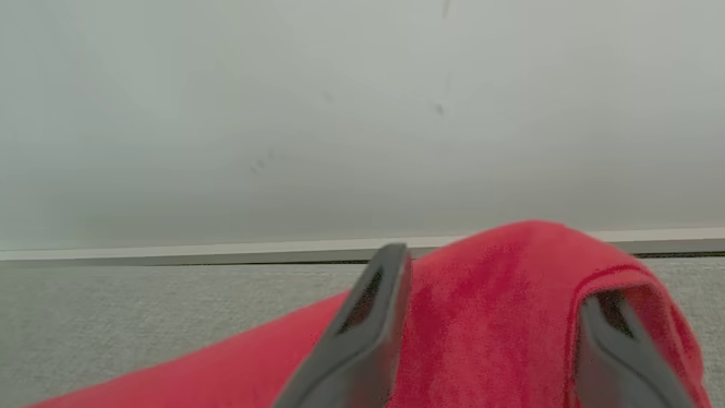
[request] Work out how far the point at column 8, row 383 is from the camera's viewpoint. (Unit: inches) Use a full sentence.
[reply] In this image, the depth of the point at column 8, row 383 is roughly 11.9 inches.
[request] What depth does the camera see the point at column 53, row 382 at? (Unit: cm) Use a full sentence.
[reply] Relative to the camera, the point at column 53, row 382 sits at a depth of 28.8 centimetres.
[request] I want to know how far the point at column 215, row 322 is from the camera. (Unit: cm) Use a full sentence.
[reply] The range from the camera to the point at column 215, row 322 is 26.7 centimetres.
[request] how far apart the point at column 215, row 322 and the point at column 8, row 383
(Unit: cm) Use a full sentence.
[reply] A string stretched from the point at column 215, row 322 to the point at column 8, row 383 would measure 11.7 centimetres.
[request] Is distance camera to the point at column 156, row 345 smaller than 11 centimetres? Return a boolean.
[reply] false
